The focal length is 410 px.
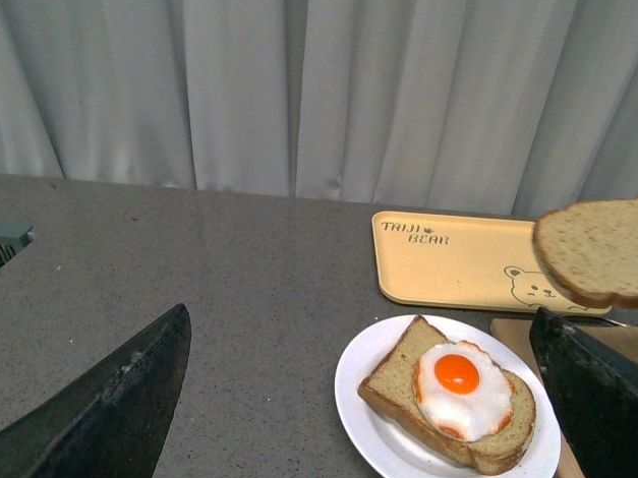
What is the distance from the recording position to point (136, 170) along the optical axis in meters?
0.750

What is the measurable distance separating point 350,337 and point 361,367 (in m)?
0.074

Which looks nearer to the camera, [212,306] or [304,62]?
[212,306]

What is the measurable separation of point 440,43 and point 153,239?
51.3 cm

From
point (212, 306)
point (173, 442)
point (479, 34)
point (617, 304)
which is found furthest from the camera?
point (479, 34)

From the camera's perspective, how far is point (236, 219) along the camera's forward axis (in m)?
0.678

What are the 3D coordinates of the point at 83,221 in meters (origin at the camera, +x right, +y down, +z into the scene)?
(-0.377, -0.029, 0.650)

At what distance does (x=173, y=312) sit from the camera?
93 millimetres

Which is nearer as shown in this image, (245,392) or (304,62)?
(245,392)

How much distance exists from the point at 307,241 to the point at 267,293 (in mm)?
137

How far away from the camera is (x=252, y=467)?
33.5cm

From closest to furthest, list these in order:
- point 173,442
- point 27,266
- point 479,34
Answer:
point 173,442, point 27,266, point 479,34

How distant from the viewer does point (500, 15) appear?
0.574 metres

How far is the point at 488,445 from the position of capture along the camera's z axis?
0.324 meters

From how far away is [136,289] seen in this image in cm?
51.9

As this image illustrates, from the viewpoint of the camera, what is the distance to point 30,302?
0.487 metres

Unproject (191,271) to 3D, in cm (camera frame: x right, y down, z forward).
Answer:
(-17.4, 4.4, 55.5)

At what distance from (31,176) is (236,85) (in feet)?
1.488

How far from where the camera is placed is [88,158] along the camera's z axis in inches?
29.82

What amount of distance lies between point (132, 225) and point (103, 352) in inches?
10.53

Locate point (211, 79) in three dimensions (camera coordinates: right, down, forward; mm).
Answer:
(-171, -252, 645)

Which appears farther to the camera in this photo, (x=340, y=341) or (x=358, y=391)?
(x=340, y=341)

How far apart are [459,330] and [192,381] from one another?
28.4cm
